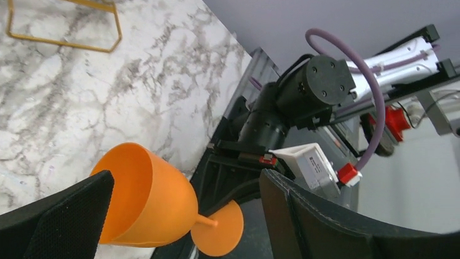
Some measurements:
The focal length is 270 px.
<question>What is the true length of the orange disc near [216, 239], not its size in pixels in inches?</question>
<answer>2.7</answer>
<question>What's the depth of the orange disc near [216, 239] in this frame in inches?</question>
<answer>12.9</answer>
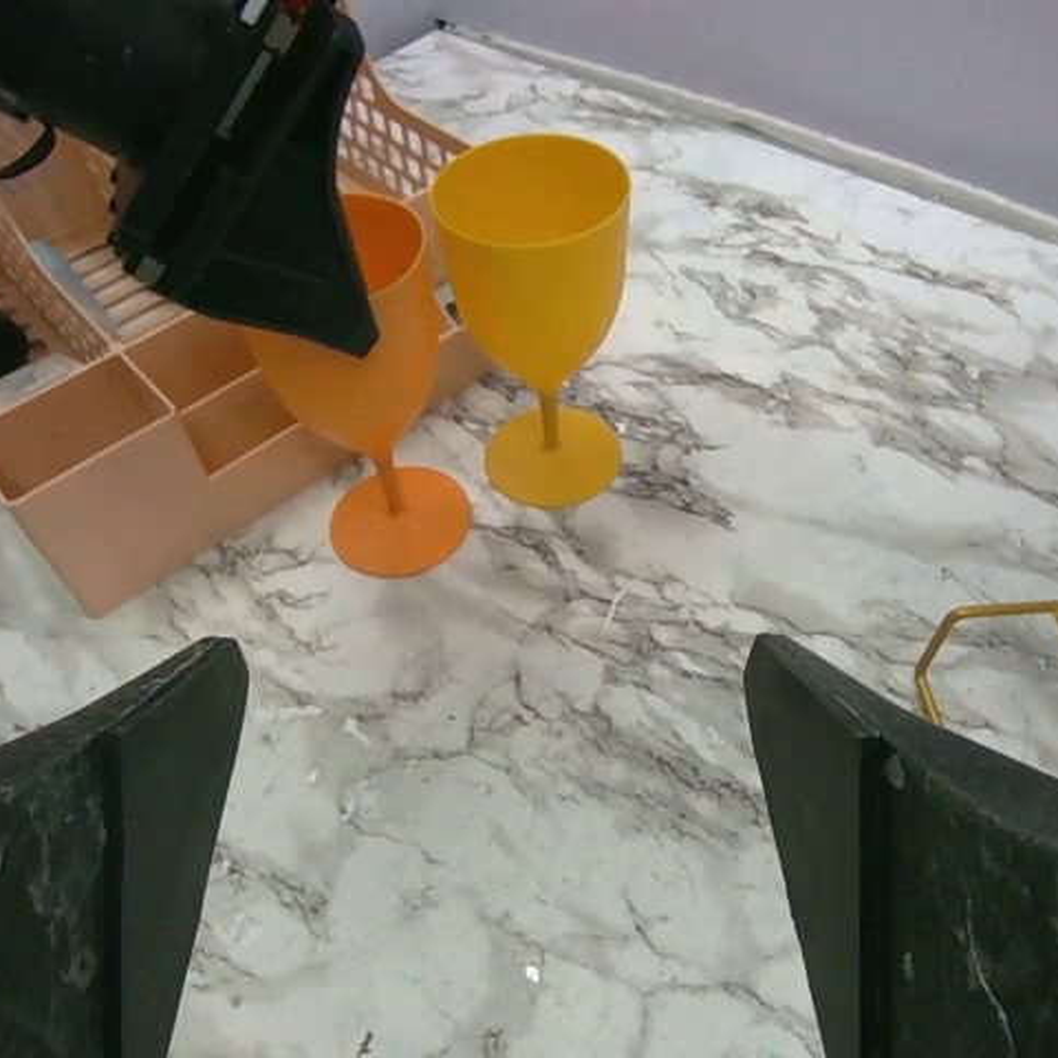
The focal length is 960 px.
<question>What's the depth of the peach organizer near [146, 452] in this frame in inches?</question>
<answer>17.3</answer>
